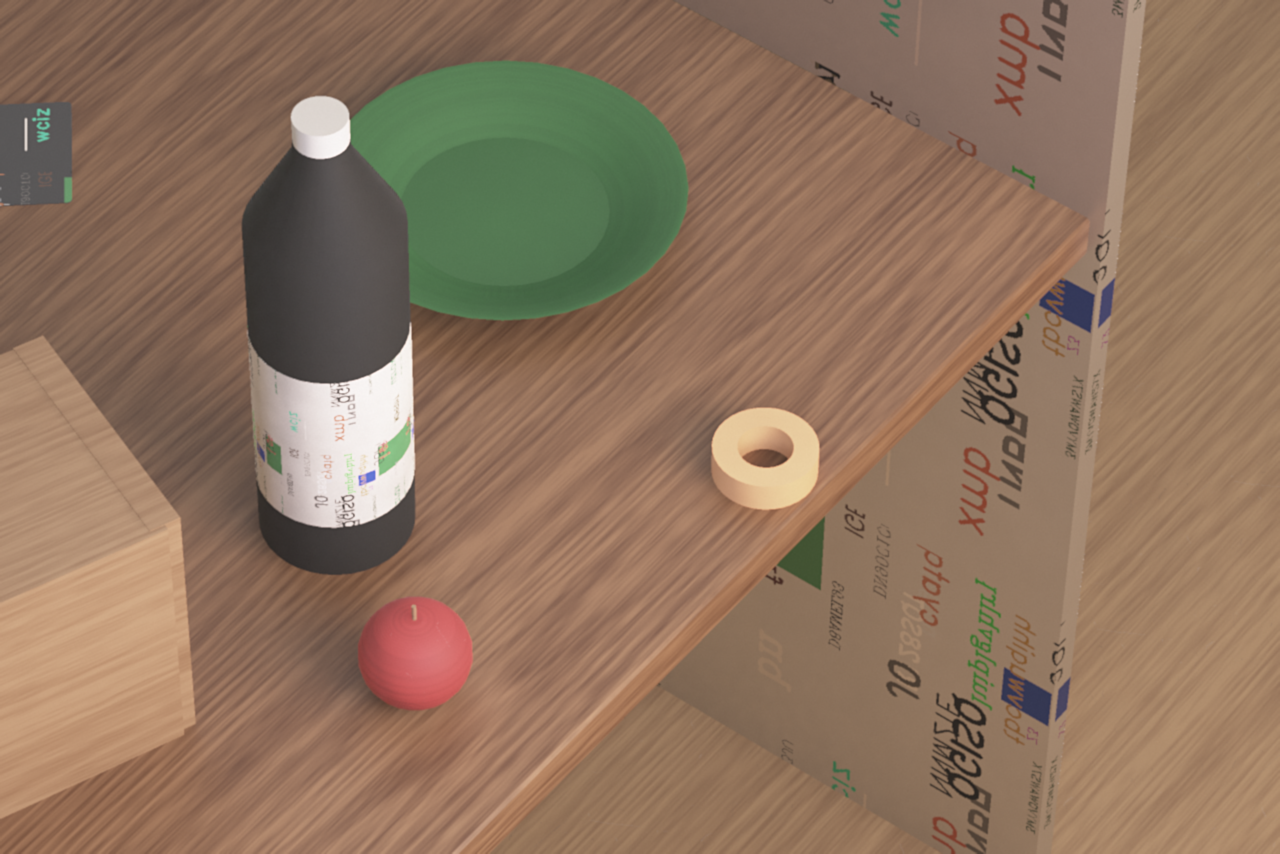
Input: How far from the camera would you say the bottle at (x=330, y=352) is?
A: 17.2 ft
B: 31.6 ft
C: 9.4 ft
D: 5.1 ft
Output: C: 9.4 ft
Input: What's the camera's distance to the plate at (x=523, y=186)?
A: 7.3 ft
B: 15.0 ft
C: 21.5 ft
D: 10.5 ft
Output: D: 10.5 ft
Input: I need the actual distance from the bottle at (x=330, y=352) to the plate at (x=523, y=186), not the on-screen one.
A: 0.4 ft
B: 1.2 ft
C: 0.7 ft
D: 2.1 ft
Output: B: 1.2 ft
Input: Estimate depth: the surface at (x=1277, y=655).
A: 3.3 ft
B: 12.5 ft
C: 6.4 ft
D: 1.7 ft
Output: B: 12.5 ft
